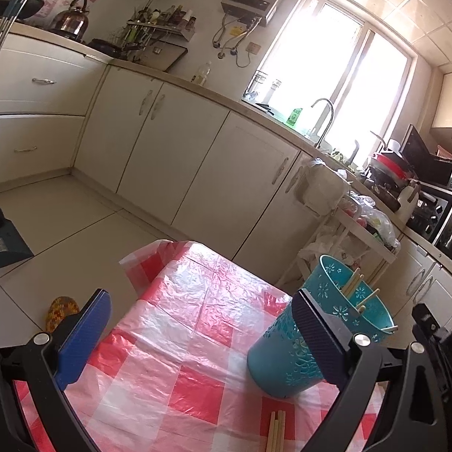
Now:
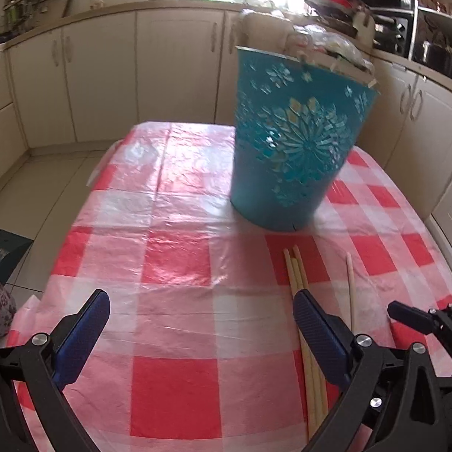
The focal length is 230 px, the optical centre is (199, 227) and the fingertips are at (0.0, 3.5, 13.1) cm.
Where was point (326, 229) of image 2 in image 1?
[306, 402]
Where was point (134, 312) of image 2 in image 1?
[157, 426]
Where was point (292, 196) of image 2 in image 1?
[298, 381]
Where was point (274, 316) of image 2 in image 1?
out of view
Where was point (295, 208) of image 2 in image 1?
[294, 387]
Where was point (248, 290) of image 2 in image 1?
[239, 434]
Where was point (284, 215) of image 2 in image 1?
[283, 389]
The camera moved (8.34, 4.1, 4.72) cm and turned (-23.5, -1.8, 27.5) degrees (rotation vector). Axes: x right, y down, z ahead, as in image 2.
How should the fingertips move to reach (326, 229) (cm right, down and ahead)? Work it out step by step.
Same point in image 1: (306, 402)
Lens distortion: too large to triangulate
Depth ≈ 22.9 cm
Right of the camera ≈ 14.1 cm
Down from the camera ≈ 0.3 cm
From the fingertips = (right, down, depth) − fingertips = (14.1, 0.3, 22.9) − (0.0, 3.5, 13.1) = (14.1, -3.2, 9.8) cm
If I closed now, would that point be between the fingertips? no
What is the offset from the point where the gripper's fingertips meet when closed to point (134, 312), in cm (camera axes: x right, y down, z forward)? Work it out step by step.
Same point in image 1: (157, 426)
Lens distortion: too large to triangulate
Depth ≈ 15.2 cm
Right of the camera ≈ -4.7 cm
Down from the camera ≈ 6.1 cm
From the fingertips = (right, down, depth) − fingertips = (-4.7, 6.1, 15.2) − (0.0, 3.5, 13.1) = (-4.7, 2.6, 2.1) cm
If I closed now, would that point be between the fingertips? no
